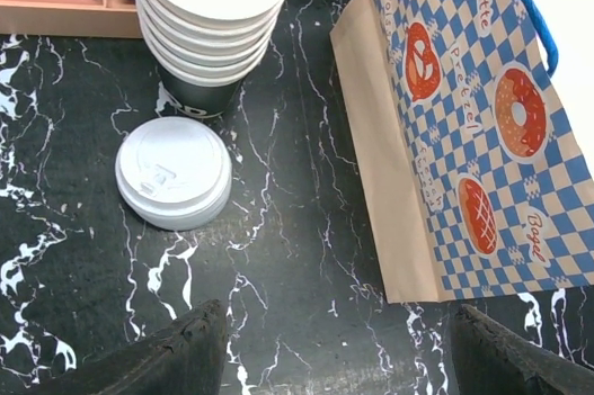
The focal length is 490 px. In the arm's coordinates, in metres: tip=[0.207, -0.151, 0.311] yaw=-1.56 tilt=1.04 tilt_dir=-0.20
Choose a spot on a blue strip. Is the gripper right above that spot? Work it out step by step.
Blue strip: at (531, 6)
Where the gripper would land: (231, 313)
Error right in the image ≈ 0.093 m
Error up in the image ≈ 0.133 m
Image right, in the arm's axes = (cos(yaw), sin(yaw)) = (cos(-1.56), sin(-1.56)) = (0.011, -1.000)
Image up, in the arm's axes = (-sin(yaw), cos(yaw)) = (1.000, 0.011)
Move = error right × image right + error up × image up = 0.093 × (0.011, -1.000) + 0.133 × (1.000, 0.011) = (0.134, -0.092) m
New position = tip + move = (0.207, -0.151) + (0.134, -0.092) = (0.341, -0.243) m
Distance to move = √(0.134² + (-0.092)²) = 0.163 m
Lined up (within 0.02 m)? 0.163 ≥ 0.02, so no
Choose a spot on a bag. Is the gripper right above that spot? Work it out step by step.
Bag: at (538, 189)
Where the gripper would land: (231, 313)
Error right in the image ≈ 0.128 m
Error up in the image ≈ 0.064 m
Image right, in the arm's axes = (cos(yaw), sin(yaw)) = (cos(-1.56), sin(-1.56)) = (0.011, -1.000)
Image up, in the arm's axes = (-sin(yaw), cos(yaw)) = (1.000, 0.011)
Move = error right × image right + error up × image up = 0.128 × (0.011, -1.000) + 0.064 × (1.000, 0.011) = (0.065, -0.127) m
New position = tip + move = (0.207, -0.151) + (0.065, -0.127) = (0.272, -0.278) m
Distance to move = √(0.065² + (-0.127)²) = 0.143 m
Lined up (within 0.02 m)? 0.143 ≥ 0.02, so no
